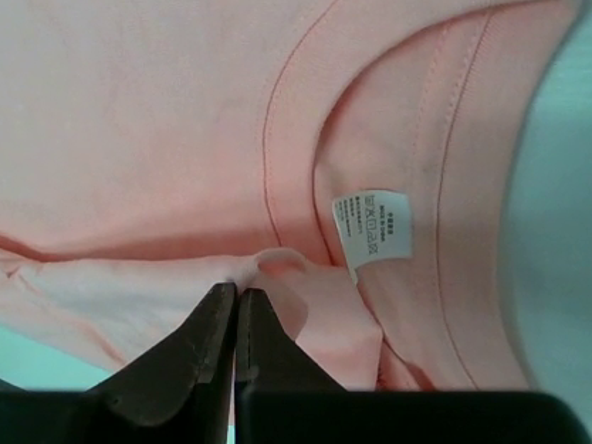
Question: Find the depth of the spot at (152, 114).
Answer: 21.3 cm

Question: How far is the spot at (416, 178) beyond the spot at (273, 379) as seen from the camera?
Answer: 8.9 cm

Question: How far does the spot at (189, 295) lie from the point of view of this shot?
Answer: 23.4 cm

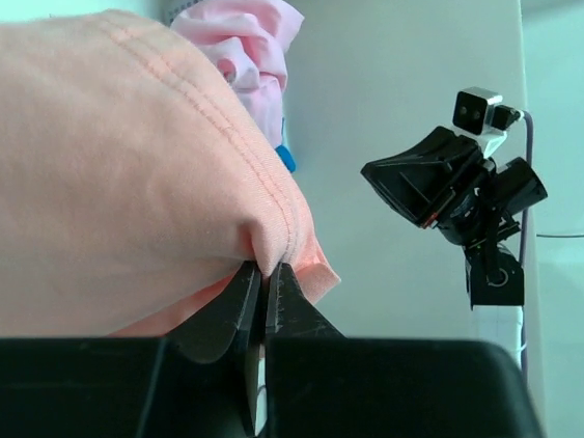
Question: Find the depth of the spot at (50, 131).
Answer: 15.5 cm

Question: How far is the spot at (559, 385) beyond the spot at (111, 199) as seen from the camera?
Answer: 104.7 cm

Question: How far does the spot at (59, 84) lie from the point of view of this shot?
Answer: 15.8 cm

